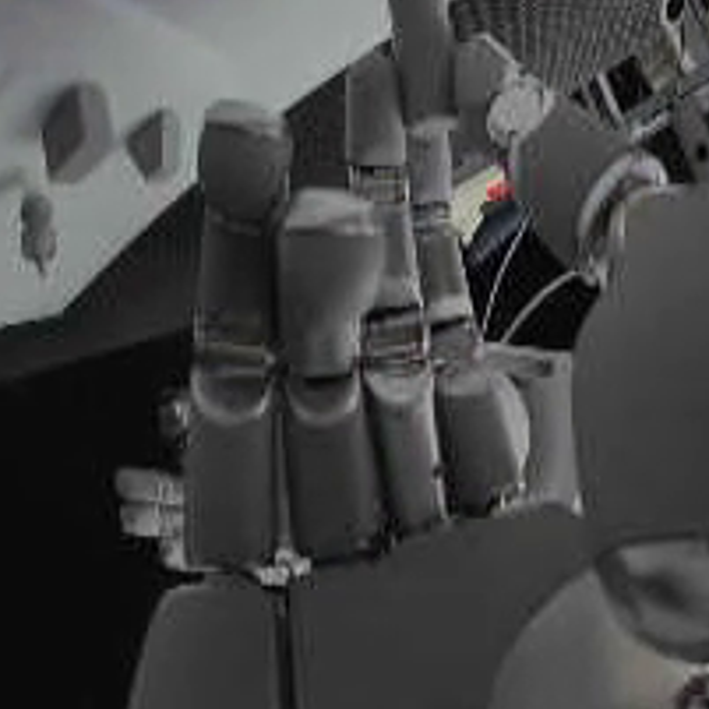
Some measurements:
distance from camera to the surface at (x=174, y=266)? Roughly is fine.
0.37 meters

Depth difference? the surface at (x=167, y=305) vs. the surface at (x=199, y=44). Roughly is fine.
0.31 meters

depth of the surface at (x=696, y=156)
Roughly is fine.
0.80 meters

Quick sanity check: the surface at (x=298, y=58) more than 0.29 meters out from the camera?
no

